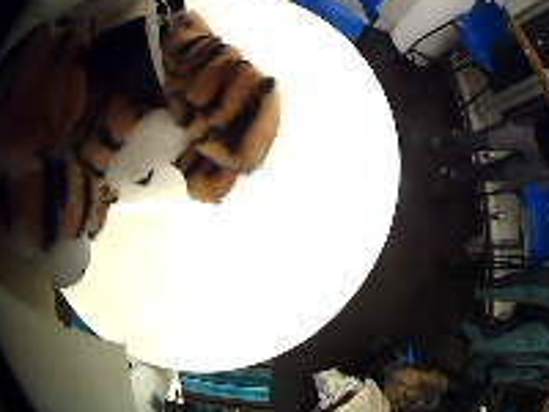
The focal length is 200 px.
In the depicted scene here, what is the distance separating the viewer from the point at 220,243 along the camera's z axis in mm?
430

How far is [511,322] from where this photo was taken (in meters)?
0.506

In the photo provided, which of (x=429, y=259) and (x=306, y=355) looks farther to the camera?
(x=429, y=259)

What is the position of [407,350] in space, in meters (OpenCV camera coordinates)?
(0.715, 0.892, 0.883)

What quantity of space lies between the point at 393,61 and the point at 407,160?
3.576 ft

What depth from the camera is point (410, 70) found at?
4.972 feet

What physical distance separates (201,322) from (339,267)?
0.323m

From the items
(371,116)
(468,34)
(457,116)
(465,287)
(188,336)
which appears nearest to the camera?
(188,336)

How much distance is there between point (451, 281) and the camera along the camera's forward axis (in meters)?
1.261

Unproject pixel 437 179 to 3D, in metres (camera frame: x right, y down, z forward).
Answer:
(1.381, -0.226, 1.371)

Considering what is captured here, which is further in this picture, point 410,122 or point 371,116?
point 410,122

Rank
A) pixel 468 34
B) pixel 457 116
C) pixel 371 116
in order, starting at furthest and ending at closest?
pixel 457 116, pixel 468 34, pixel 371 116

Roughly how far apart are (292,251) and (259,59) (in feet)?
1.635

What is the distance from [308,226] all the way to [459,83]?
2.912 metres

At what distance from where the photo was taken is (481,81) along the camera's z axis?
1.289 meters

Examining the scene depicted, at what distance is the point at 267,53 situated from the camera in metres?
0.492

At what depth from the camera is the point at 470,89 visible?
1464mm

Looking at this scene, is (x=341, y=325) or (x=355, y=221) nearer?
(x=355, y=221)

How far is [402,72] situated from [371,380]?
2.517 m

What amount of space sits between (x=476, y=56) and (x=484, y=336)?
178.0cm

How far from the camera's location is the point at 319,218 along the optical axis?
0.453m

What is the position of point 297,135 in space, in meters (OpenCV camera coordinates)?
(0.049, -0.165, 0.471)

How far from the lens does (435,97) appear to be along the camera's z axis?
1.532 m
